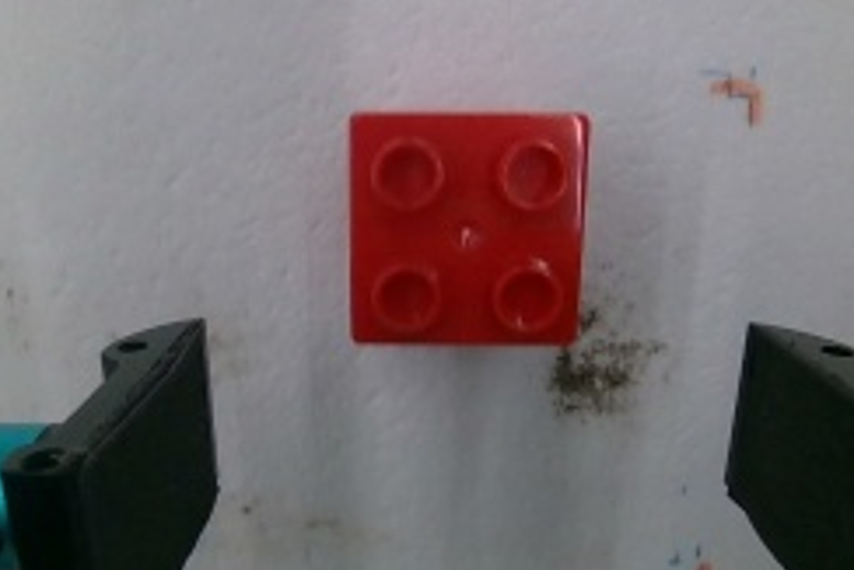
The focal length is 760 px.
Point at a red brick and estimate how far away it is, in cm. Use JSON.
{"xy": [467, 229], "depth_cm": 9.8}
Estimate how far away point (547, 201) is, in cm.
9.6
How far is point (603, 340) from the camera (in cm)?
14.4
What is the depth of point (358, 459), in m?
0.151
